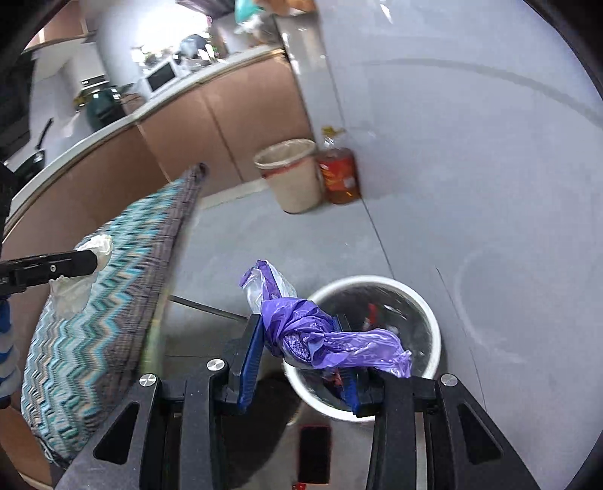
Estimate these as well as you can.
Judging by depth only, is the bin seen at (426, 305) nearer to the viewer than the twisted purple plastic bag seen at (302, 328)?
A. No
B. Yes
A
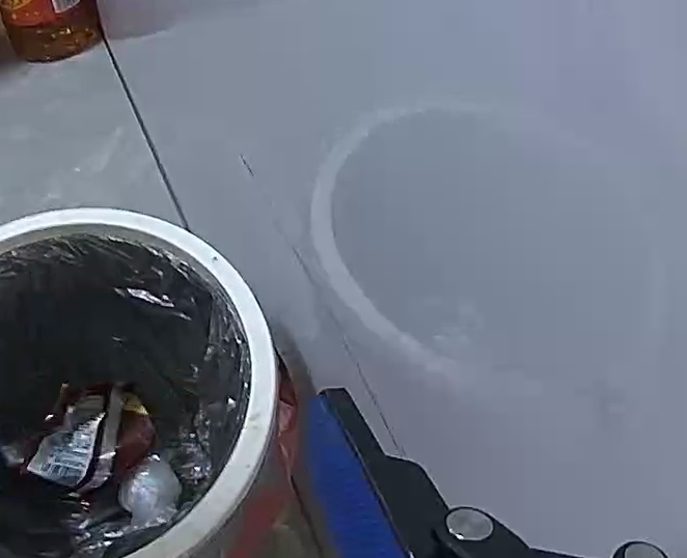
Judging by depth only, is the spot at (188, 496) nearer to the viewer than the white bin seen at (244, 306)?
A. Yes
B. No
B
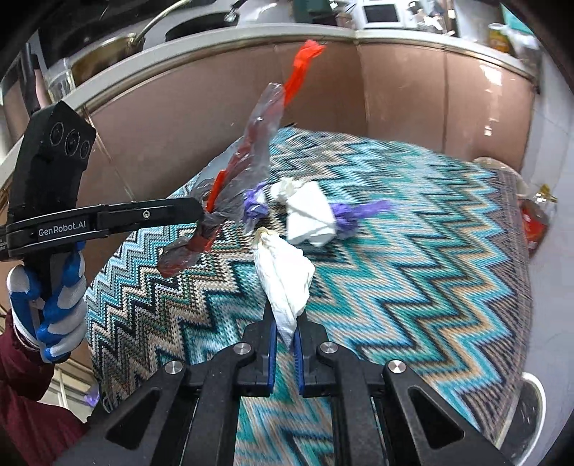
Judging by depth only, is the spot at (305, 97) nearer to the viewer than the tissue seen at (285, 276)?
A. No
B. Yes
A
